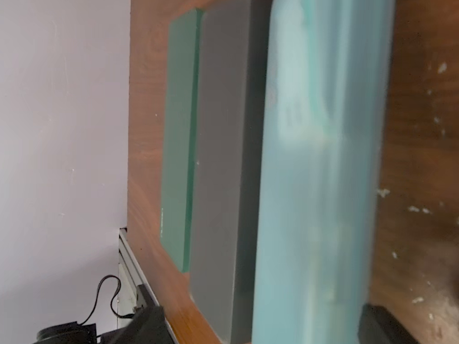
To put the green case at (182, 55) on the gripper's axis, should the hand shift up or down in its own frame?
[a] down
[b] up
[b] up
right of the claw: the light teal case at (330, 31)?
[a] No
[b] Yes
[b] Yes
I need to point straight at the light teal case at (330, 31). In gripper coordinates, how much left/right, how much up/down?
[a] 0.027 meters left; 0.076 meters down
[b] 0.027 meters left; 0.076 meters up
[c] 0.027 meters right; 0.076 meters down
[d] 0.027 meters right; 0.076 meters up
[d] 0.027 meters right; 0.076 meters up
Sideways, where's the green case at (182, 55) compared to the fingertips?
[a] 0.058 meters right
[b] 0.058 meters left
[b] 0.058 meters left
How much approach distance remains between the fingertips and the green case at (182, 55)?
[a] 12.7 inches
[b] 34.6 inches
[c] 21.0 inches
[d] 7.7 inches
[d] 7.7 inches
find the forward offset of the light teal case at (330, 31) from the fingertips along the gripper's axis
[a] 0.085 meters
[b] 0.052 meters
[b] 0.052 meters
